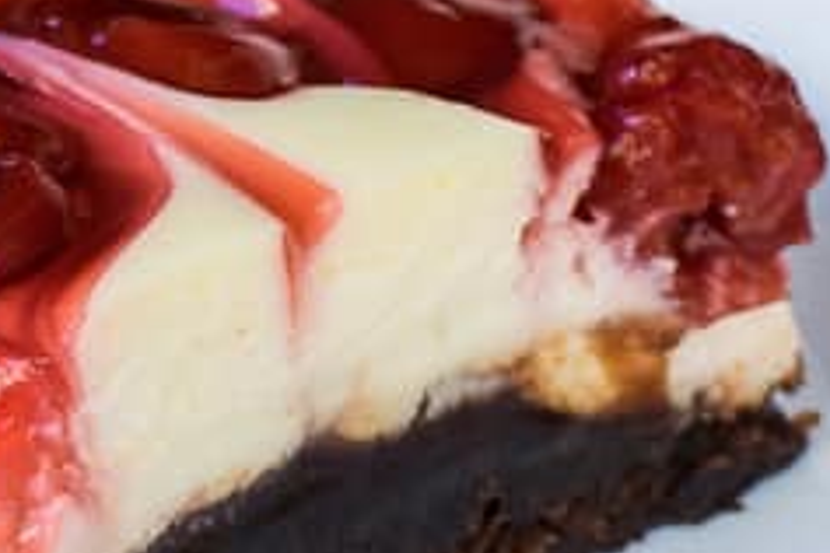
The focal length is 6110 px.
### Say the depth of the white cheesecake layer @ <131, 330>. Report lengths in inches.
14.1 inches

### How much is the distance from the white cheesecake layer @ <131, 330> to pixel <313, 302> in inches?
0.6 inches

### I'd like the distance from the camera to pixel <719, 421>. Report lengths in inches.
15.4 inches

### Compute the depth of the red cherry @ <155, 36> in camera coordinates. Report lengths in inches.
15.0 inches

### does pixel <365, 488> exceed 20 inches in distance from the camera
no

